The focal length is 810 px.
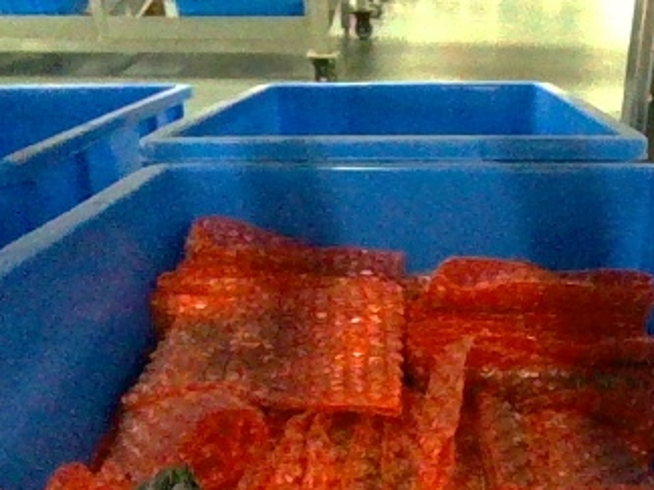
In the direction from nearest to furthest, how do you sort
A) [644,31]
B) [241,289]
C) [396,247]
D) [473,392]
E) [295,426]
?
[295,426] < [473,392] < [241,289] < [396,247] < [644,31]

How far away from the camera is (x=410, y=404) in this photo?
1.277ft

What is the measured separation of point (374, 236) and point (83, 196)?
28.2 centimetres

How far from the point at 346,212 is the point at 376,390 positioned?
0.184 meters

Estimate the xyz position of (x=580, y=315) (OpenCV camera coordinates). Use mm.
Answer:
(143, 40, 443)

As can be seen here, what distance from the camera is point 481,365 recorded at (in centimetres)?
42.7

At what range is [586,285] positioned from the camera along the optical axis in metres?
0.442

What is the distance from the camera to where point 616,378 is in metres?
0.420

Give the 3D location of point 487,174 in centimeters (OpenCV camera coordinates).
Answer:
(10.6, -4.6, 52.9)

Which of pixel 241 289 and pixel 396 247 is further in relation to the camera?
pixel 396 247

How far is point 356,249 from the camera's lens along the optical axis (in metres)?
0.519

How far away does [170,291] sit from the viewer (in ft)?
1.617

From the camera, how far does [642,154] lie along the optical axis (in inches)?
21.52

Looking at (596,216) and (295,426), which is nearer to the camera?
(295,426)

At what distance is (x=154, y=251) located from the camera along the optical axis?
0.505 metres

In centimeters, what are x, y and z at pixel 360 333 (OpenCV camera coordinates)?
(1.8, 4.8, 42.9)

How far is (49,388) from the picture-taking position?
37.9cm

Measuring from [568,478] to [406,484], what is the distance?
78mm

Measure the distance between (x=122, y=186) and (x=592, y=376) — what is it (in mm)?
294

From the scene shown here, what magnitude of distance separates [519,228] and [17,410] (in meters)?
0.327

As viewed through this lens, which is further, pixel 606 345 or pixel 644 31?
pixel 644 31

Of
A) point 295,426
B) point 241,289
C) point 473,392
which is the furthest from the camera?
point 241,289

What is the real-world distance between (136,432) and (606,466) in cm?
22.3
